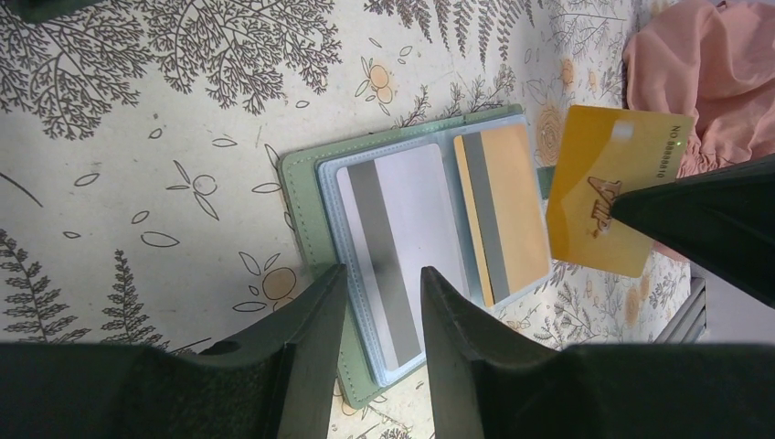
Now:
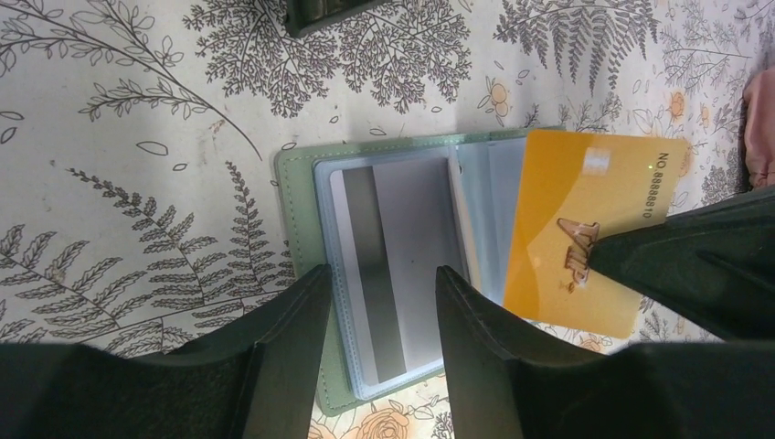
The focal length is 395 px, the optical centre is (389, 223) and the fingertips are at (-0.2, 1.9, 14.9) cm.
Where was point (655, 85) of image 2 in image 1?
[545, 53]
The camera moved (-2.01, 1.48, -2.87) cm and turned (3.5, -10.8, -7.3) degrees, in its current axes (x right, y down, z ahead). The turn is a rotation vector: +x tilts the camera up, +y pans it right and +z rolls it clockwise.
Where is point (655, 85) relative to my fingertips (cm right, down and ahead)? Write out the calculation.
In image 1: (545, 53)
Lens distortion: small
Without the rotation = (545, 53) rotated by (-3.5, 10.8, 7.3) degrees = (655, 92)
Shift in y = 92 - 85 = 7 px, too small to triangulate
Depth by eye ≈ 27.0 cm
Right of the camera ≈ 18.5 cm
Down from the camera ≈ -9.6 cm
From the fingertips = (right, down, depth) - fingertips = (18.5, -9.6, 27.0) - (-0.2, 1.9, 14.9) = (18.7, -11.5, 12.1) cm
Would closing now pinch that exact spot? no
